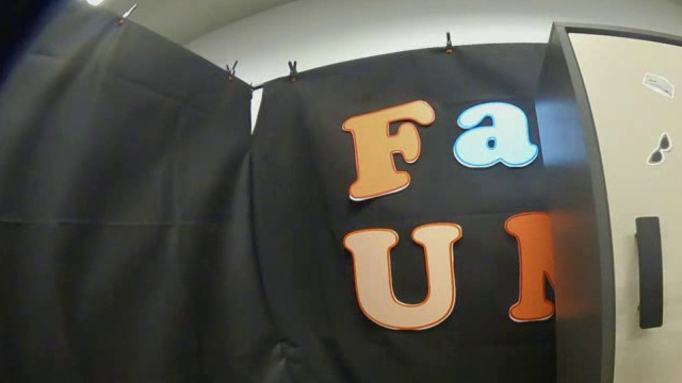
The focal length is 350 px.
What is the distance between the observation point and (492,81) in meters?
1.005

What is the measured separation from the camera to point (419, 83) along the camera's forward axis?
1.104 meters

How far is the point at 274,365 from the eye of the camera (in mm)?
950

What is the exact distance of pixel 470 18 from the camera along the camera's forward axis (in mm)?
1160

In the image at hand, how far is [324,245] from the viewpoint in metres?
1.073

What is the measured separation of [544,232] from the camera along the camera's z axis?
79.9 centimetres

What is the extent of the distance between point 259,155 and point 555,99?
3.124ft

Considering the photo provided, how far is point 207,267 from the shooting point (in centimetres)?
91.2

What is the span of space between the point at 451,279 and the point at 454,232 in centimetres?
14.9

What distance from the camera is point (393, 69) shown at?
45.81 inches

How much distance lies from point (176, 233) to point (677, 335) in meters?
1.062

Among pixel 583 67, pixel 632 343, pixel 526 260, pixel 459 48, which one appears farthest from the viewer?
pixel 459 48

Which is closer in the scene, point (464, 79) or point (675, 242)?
point (675, 242)

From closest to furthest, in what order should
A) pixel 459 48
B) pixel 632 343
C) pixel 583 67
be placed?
pixel 632 343, pixel 583 67, pixel 459 48

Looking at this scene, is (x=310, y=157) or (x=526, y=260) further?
(x=310, y=157)

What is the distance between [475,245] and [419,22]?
1028 mm

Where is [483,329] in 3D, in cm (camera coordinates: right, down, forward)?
(37.4, 42.7, 81.3)

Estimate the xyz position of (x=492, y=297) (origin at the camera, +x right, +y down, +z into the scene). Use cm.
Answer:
(40.2, 32.3, 82.2)

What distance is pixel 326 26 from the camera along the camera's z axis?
139.3 cm

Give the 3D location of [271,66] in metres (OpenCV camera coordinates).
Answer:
(-0.352, -0.620, 1.406)

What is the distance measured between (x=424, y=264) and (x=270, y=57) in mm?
1202

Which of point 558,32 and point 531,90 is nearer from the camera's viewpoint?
point 558,32

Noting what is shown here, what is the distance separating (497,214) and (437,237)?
7.20 inches
